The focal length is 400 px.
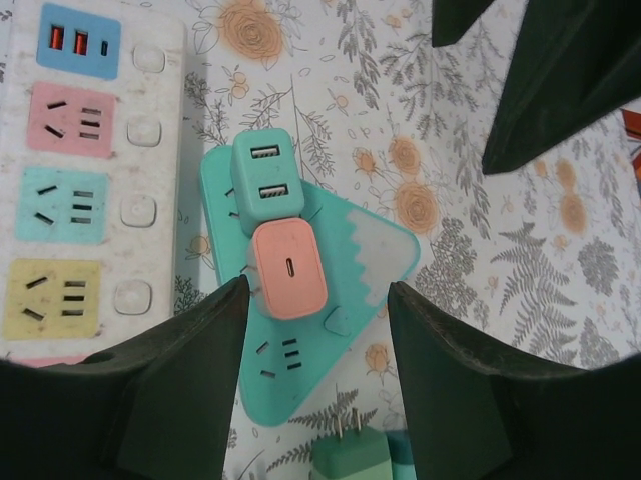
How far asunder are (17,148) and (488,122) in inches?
13.74

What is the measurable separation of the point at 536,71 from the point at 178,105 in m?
0.171

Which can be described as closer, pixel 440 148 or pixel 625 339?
pixel 440 148

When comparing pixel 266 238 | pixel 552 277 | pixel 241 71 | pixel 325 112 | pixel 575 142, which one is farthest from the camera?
pixel 575 142

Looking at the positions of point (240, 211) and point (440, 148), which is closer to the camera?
point (240, 211)

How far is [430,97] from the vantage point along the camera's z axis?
33.3 centimetres

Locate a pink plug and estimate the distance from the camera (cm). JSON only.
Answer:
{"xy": [288, 268], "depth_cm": 17.0}

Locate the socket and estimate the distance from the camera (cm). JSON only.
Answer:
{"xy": [346, 300], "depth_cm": 21.6}

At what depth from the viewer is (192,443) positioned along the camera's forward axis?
3.43 inches

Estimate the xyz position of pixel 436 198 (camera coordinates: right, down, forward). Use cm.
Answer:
(9.1, -3.2, 31.5)

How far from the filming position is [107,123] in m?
0.192

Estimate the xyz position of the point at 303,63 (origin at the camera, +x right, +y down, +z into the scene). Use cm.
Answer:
(-1.3, -12.7, 28.5)

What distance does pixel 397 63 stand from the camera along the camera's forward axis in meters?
0.324

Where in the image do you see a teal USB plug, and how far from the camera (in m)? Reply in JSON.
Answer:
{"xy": [264, 185], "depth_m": 0.168}

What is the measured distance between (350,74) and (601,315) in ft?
1.082

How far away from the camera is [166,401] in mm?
73

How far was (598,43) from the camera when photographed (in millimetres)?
102

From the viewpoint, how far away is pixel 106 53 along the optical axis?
0.199 m

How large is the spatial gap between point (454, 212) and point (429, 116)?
0.274 ft

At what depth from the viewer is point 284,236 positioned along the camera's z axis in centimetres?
17.1
